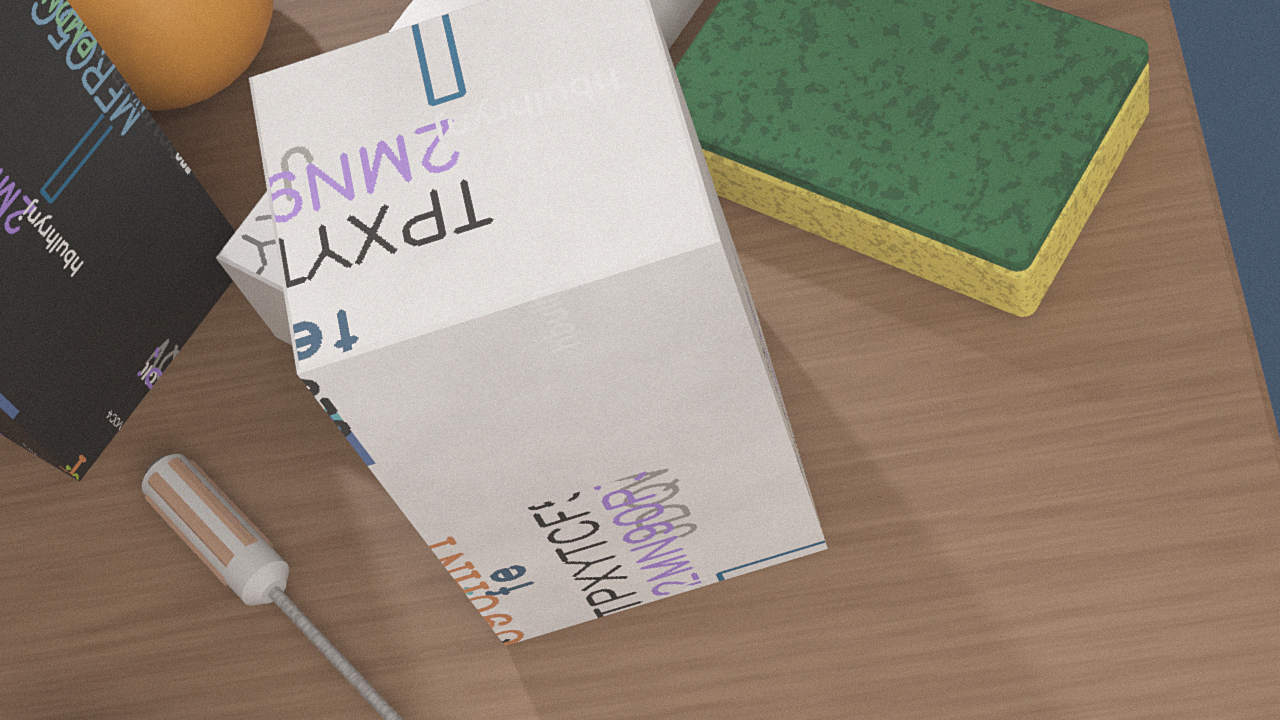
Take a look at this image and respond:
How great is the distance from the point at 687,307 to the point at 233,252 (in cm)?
15.7

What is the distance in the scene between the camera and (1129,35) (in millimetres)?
469

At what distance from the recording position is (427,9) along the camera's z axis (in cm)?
49.9

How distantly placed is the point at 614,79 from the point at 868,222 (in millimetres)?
123

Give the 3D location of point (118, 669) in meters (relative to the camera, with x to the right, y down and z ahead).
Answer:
(-0.119, 0.071, 0.479)

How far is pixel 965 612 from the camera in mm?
442

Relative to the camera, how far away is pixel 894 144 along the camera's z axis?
0.469 m

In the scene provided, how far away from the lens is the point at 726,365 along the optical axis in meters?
0.378

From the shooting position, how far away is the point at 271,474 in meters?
0.495

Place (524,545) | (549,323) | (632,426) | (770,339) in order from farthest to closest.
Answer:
(770,339) > (524,545) > (632,426) > (549,323)

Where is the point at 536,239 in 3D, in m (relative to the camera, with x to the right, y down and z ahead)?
(-0.017, -0.020, 0.351)

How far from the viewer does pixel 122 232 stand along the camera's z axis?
0.480 meters

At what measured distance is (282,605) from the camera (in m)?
0.468

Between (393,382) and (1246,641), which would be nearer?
(393,382)

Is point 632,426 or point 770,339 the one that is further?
point 770,339

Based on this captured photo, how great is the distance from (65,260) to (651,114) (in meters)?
0.172

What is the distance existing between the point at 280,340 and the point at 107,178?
0.211 feet
